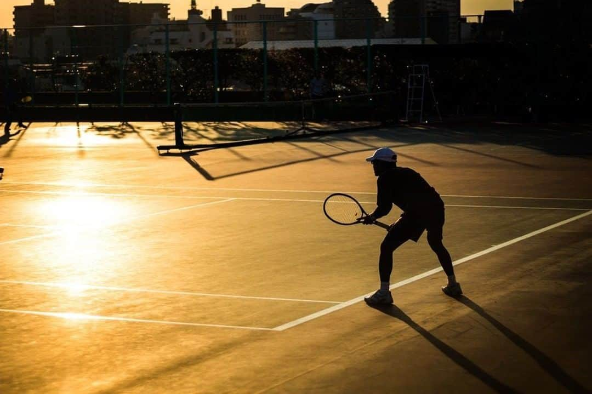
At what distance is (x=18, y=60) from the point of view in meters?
58.5

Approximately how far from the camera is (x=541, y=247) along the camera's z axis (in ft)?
48.8

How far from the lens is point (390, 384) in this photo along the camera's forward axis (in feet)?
28.0

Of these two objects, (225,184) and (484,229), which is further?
(225,184)

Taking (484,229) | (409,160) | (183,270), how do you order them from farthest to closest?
(409,160), (484,229), (183,270)

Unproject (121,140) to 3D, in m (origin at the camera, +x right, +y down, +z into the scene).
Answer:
(-5.70, -1.86, 36.72)

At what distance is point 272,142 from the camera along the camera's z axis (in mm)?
34062

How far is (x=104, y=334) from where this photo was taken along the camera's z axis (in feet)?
34.0

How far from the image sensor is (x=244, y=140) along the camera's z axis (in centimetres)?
3412

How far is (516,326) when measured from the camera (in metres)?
10.4

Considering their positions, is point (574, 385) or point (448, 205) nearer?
point (574, 385)

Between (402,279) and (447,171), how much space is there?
1283 cm

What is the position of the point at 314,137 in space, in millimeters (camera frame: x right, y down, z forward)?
(608, -1921, 36156)

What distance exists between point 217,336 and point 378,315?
1710 mm

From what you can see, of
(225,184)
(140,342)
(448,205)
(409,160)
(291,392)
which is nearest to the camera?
(291,392)

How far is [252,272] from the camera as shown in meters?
13.5

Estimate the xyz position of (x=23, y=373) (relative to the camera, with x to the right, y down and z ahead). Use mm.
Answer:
(-2199, 1424, 9070)

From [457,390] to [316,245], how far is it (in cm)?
713

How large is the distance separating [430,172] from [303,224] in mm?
8083

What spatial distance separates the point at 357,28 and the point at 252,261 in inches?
1523

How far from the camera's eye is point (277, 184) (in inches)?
913

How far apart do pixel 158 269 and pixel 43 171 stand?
13690mm
